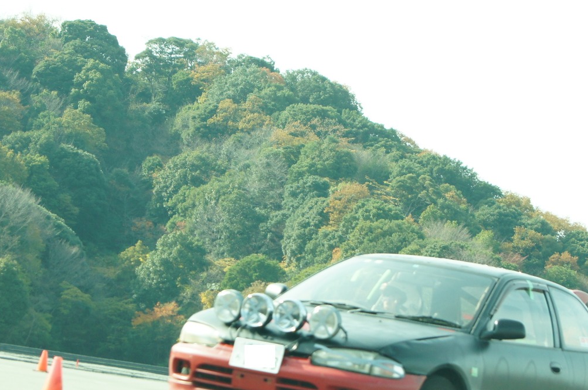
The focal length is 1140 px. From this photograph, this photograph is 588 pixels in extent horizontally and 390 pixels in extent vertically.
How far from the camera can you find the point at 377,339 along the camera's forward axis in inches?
314

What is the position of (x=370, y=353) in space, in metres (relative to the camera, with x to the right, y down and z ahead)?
(0.53, 1.09, 7.82)

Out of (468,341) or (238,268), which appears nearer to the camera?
(468,341)

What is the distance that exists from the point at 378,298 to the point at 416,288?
330mm

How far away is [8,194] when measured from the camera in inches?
2666

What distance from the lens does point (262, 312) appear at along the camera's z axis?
8.22 m

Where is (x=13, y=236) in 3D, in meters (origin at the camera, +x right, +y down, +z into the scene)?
(-16.27, 2.38, 66.27)

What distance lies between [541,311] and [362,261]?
62.3 inches

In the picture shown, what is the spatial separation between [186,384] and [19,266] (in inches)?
2162

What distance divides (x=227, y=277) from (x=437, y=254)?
49.9 feet

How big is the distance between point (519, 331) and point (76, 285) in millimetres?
65495

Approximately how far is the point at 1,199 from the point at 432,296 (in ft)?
198

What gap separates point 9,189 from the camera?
223ft

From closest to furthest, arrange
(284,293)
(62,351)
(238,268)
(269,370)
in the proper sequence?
(269,370), (284,293), (62,351), (238,268)

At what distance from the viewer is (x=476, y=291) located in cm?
911

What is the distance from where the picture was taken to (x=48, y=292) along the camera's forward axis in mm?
69202

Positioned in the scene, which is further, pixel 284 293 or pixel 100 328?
pixel 100 328

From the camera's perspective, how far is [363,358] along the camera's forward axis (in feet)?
25.5

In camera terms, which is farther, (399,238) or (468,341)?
(399,238)

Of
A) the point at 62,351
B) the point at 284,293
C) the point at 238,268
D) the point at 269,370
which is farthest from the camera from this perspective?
the point at 238,268

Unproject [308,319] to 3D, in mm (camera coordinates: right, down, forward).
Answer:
(104, 883, 8097)

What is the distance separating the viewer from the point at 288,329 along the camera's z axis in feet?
26.4

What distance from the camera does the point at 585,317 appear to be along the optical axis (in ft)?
34.1
